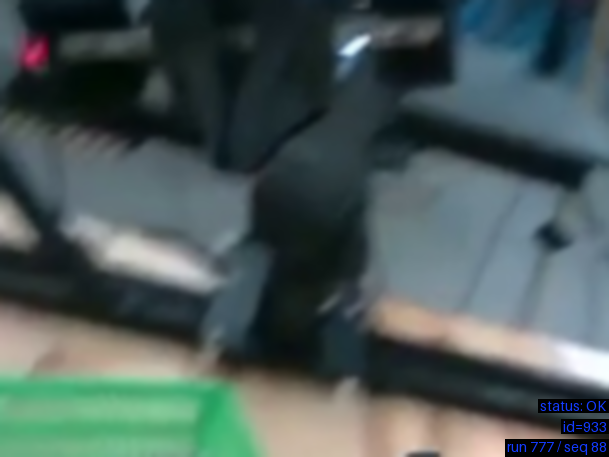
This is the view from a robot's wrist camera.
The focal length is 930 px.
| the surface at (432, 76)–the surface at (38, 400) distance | 0.297 m |
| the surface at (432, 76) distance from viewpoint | 0.451 m |
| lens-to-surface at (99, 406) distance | 0.574 m |
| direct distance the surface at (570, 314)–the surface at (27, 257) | 2.684 m |
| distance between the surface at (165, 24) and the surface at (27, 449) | 0.274 m |
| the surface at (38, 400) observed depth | 0.563 m |
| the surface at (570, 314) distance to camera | 3.182 m |
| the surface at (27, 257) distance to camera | 0.775 m |
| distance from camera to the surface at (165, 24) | 0.433 m |
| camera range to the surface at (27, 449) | 0.565 m |
